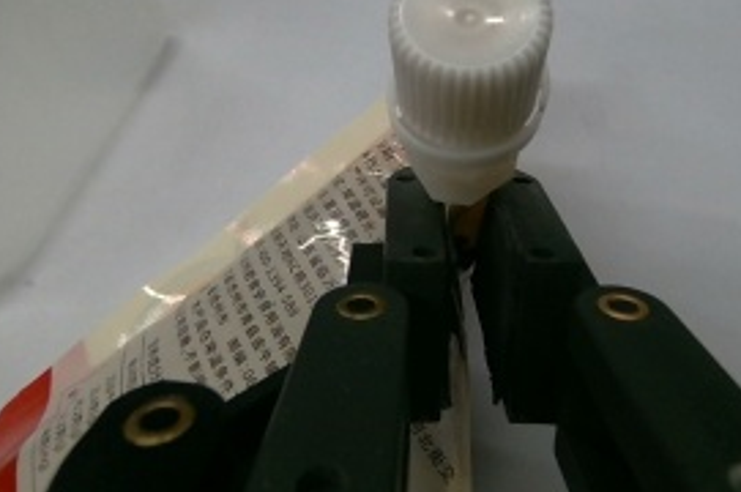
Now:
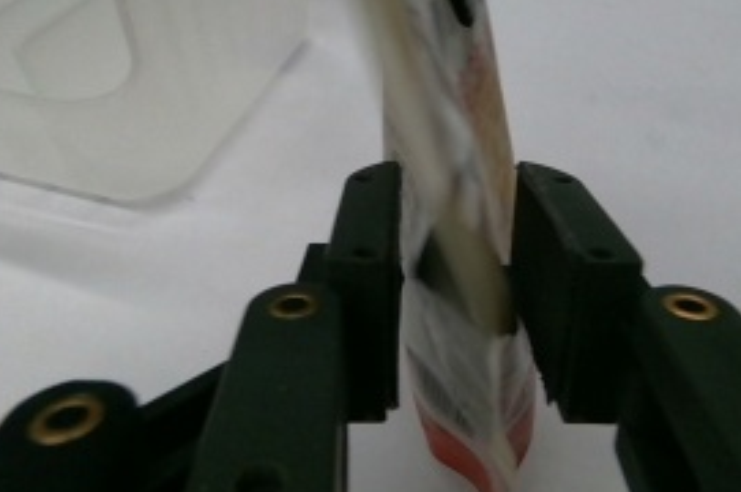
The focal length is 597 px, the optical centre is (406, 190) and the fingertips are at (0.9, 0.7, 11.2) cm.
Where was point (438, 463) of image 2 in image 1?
out of view
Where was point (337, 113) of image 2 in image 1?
[208, 137]
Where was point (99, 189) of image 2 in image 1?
out of view
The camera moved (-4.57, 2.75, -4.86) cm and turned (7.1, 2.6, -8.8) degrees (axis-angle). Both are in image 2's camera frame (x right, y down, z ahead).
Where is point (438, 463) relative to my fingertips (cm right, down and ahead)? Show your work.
Match in image 1: out of view, so can't triangulate
Depth ≈ 14.5 cm
Right of the camera = (x - centre x) * depth / focal length = (438 - 406) * 14.5 / 597 = 0.8 cm
Down from the camera = (y - centre y) * depth / focal length = (463 - 190) * 14.5 / 597 = 6.6 cm
From the fingertips = (right, down, depth) - fingertips = (0.8, 6.6, 14.5) - (0.9, 0.7, 11.2) = (-0.1, 5.9, 3.3) cm
Between the fingers? no
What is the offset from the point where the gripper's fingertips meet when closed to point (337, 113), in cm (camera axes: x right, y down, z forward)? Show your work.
Match in image 1: (208, 137)
Lens distortion: small
With the camera's turn undone = (208, 137) rotated by (-7.1, -2.6, 8.8) degrees = (184, 179)
Disparity in x = 184 - 337 = -153 px
Pixels from centre = 184 - 406 = -222 px
Depth = (focal length * move right - pixels from centre * move ahead) / disparity = (597 * (-4.57) - (-222) * (-4.86)) / (-153) = (-2728.29 - 1078.92) / (-153) = -3807.21 / (-153) = 24.9 cm
Right of the camera = (x - centre x) * depth / focal length = (337 - 406) * 24.9 / 597 = -2.9 cm
Down from the camera = (y - centre y) * depth / focal length = (113 - 190) * 24.9 / 597 = -3.2 cm
From the fingertips = (right, down, depth) - fingertips = (-2.9, -3.2, 24.9) - (0.9, 0.7, 11.2) = (-3.8, -3.9, 13.7) cm
Between the fingers? no
